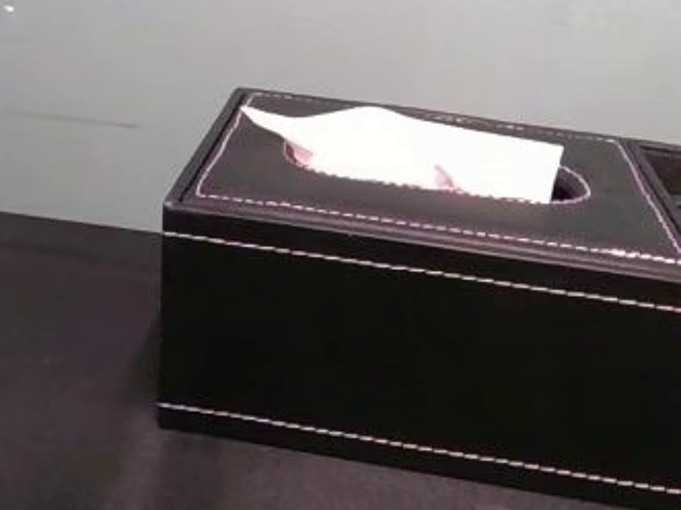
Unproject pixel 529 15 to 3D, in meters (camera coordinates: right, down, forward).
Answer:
(0.139, -0.178, 0.622)

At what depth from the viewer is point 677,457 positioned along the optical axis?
0.29 meters

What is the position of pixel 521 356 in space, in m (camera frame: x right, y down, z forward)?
(0.059, 0.034, 0.276)

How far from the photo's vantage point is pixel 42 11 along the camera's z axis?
637 mm

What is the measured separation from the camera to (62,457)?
0.28 metres

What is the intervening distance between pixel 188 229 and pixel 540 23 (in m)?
0.45

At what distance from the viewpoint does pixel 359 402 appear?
11.44 inches

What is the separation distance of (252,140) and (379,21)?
1.151 feet

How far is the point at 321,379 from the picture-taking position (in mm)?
287

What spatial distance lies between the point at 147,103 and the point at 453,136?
42.3 centimetres

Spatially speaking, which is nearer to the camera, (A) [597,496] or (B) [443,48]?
(A) [597,496]

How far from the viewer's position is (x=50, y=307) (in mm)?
360

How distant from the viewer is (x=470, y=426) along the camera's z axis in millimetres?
292

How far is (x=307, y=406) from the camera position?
0.29 metres

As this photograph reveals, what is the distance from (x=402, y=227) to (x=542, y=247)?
0.04 m

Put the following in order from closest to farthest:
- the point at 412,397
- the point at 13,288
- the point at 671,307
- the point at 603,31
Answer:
the point at 671,307
the point at 412,397
the point at 13,288
the point at 603,31

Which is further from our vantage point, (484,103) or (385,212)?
(484,103)
